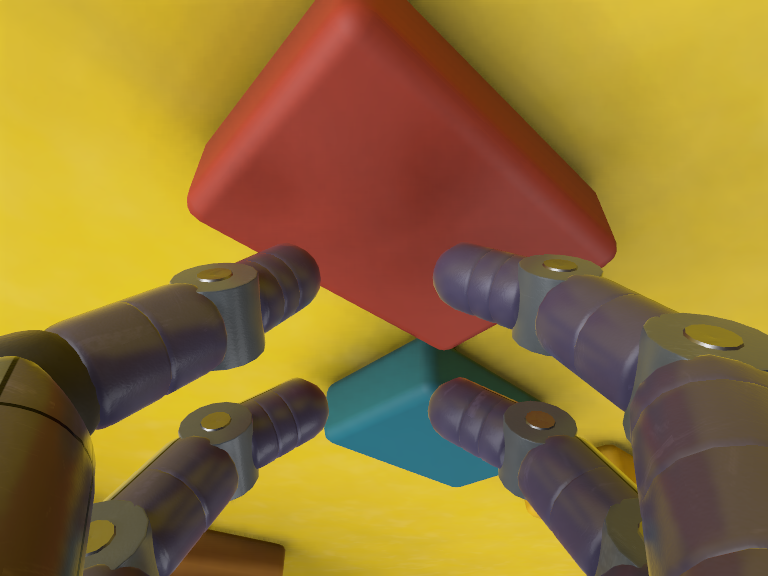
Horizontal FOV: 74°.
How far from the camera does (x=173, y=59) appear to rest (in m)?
0.164

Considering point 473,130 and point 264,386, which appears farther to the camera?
point 264,386

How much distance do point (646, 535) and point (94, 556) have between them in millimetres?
97

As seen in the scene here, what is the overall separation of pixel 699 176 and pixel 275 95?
0.551 ft

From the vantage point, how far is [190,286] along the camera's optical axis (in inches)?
4.25

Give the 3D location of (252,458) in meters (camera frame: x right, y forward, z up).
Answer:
(-0.036, 0.139, -0.047)

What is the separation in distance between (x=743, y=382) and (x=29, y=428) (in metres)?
0.095

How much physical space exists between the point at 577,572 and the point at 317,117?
88.4 cm

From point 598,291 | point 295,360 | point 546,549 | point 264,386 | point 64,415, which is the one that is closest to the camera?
point 64,415

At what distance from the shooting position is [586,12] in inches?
6.05

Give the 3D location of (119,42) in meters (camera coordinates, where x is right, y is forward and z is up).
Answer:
(-0.083, 0.160, 0.077)

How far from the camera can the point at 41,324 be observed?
277mm

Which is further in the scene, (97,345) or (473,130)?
(473,130)

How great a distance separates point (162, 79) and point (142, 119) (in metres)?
0.019

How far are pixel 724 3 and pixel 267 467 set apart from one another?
429mm

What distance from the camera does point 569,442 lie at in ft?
0.420

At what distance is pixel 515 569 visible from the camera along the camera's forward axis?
2.548ft

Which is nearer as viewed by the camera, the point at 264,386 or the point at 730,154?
the point at 730,154

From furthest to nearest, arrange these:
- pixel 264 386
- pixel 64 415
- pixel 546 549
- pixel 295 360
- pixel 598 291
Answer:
pixel 546 549, pixel 264 386, pixel 295 360, pixel 598 291, pixel 64 415

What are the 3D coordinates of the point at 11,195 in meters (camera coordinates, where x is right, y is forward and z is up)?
(-0.152, 0.207, 0.038)

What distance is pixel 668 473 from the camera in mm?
62

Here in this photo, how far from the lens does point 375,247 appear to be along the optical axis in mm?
174

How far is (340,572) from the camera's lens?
787 mm
